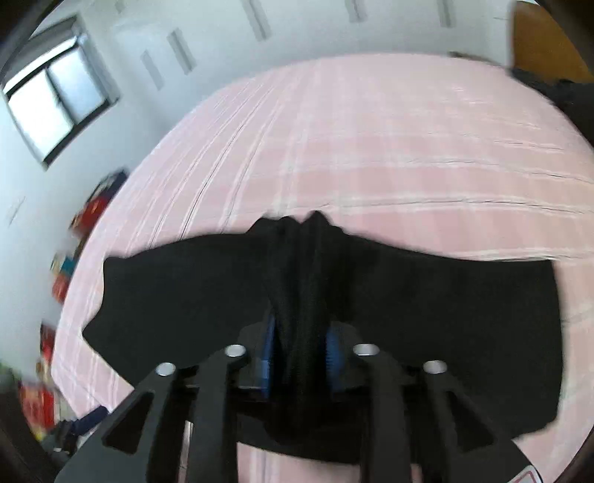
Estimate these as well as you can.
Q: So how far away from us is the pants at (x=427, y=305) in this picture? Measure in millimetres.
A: The camera is 170 millimetres from the pants at (x=427, y=305).
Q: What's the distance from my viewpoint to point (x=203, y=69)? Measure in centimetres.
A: Close to 145.7 centimetres.
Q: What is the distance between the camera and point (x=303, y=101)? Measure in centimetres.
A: Roughly 52.0 centimetres.
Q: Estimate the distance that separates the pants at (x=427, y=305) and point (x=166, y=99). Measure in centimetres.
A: Around 267.0 centimetres.
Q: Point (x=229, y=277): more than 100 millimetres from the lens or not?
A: Yep
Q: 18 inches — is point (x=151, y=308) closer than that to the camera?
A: Yep
